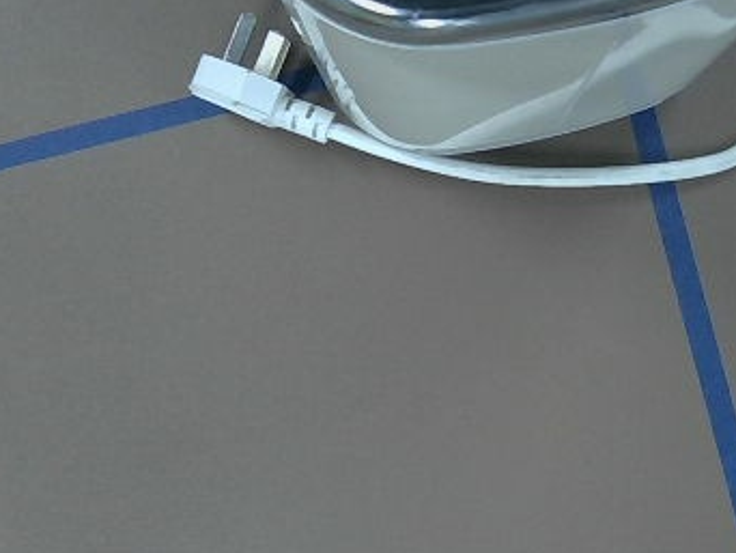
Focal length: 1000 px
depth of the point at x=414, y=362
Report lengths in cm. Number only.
38.2
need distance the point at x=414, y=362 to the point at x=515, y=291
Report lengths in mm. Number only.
47
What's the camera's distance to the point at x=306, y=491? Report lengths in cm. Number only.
38.4
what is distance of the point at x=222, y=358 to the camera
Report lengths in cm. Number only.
38.8
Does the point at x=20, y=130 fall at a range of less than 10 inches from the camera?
Nope.
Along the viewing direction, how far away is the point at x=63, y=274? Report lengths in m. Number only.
0.394
